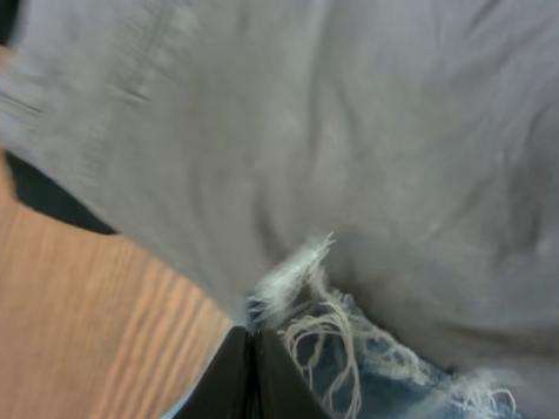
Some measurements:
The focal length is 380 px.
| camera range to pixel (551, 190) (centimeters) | 13 |
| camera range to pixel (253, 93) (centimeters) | 17 |
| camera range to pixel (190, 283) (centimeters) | 21 |
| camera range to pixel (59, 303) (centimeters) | 23 |
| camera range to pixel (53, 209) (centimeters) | 23 |
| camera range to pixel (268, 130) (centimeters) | 16 |
